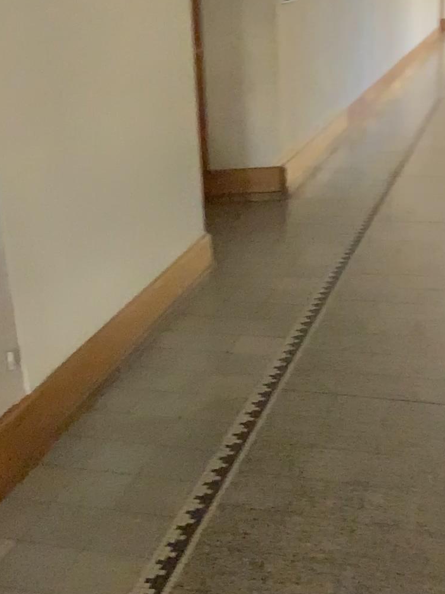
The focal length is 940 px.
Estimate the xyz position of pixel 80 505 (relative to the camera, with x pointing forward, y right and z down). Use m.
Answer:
(2.79, -0.42, 0.62)

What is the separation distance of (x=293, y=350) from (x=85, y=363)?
35.4 inches

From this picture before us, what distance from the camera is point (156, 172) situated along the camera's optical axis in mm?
3985

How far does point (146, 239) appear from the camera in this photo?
155 inches

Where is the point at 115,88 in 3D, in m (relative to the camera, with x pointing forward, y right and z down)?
(3.56, -0.41, -0.79)

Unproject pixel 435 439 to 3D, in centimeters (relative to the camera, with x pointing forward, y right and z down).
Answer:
(308, 69, 46)

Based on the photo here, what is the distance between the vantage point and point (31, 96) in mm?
2933

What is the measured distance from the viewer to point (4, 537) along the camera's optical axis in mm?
2643

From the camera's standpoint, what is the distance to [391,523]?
2.64 metres

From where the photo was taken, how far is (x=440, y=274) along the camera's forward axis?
458 cm

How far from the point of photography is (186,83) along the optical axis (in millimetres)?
4290

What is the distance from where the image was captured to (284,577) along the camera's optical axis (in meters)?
2.44

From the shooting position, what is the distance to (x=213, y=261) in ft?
16.2
